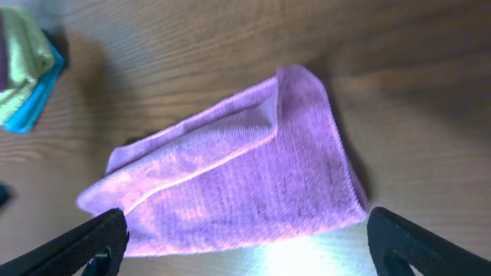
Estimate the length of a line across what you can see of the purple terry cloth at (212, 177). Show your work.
True size ≈ 12.9 cm
Endpoints: (190, 117), (239, 246)
Size in pixels = √((239 − 190)² + (246 − 117)²) = 138 px
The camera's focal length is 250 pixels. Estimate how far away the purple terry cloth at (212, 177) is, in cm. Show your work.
Distance = focal length × true size / size in pixels = 250 × 12.9 / 138 = 23.4 cm
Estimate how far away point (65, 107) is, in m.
0.37
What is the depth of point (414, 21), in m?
0.17
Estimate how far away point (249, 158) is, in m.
0.22
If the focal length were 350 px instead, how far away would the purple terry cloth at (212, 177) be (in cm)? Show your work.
Distance = focal length × true size / size in pixels = 350 × 12.9 / 138 = 32.7 cm
